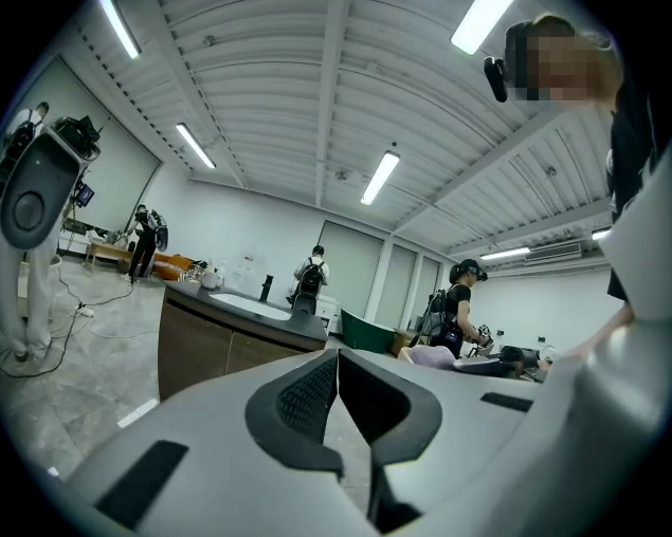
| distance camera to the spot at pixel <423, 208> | 2712 mm |
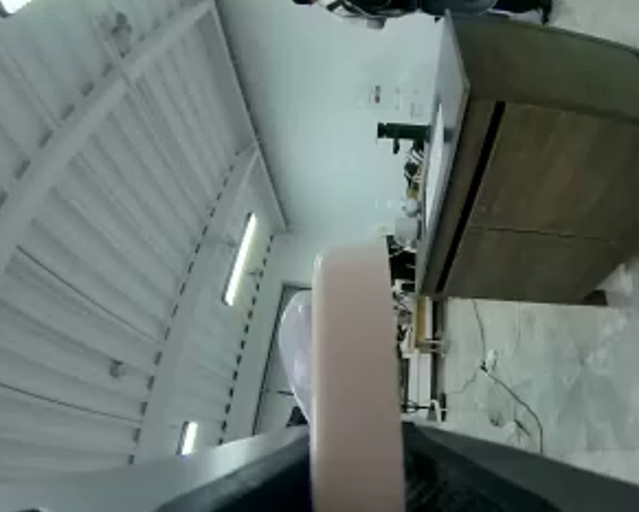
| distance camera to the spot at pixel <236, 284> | 3886 mm |
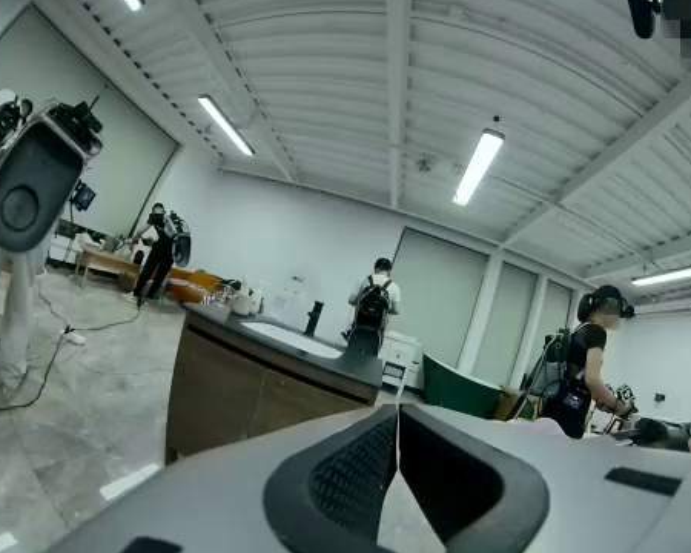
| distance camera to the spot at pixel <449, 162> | 2139 mm |
